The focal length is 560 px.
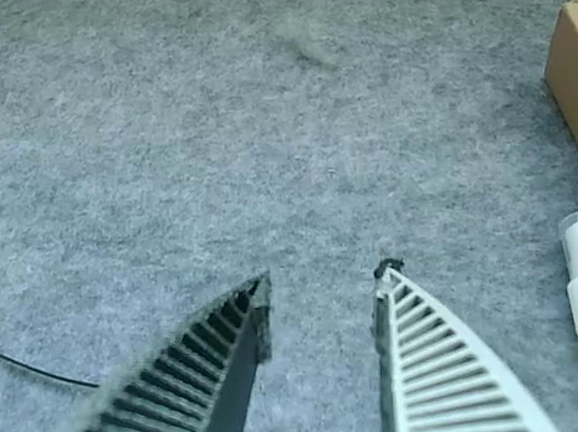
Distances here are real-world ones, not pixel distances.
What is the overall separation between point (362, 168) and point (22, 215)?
0.154 meters

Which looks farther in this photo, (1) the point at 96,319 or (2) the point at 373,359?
(1) the point at 96,319

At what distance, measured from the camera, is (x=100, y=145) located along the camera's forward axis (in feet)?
0.879

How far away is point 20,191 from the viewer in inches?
10.30

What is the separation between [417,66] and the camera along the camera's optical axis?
10.30 inches

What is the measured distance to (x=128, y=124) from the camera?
0.272m

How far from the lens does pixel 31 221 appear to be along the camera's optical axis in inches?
9.95

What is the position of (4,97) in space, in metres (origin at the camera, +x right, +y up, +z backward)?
(-0.149, 0.062, -0.293)

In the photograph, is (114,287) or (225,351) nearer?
(225,351)

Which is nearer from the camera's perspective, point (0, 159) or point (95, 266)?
point (95, 266)

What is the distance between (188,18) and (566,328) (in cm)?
23.4

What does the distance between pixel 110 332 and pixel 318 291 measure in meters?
0.084

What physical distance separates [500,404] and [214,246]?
6.26 inches

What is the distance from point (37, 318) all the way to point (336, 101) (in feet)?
0.522

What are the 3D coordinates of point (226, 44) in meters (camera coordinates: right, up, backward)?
(-0.032, 0.088, -0.287)

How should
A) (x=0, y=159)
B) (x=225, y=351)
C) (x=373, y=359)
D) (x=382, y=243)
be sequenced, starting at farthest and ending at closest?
(x=0, y=159) > (x=382, y=243) > (x=373, y=359) > (x=225, y=351)

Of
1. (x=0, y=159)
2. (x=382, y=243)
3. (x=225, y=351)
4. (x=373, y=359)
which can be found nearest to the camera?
(x=225, y=351)

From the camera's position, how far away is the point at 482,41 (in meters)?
0.263

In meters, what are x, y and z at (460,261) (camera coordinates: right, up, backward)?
(0.065, -0.017, -0.214)

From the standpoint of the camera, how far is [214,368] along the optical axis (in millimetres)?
104

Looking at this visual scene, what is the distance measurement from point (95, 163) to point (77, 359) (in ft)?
0.303

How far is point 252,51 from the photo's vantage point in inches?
11.10

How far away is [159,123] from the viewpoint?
269 millimetres
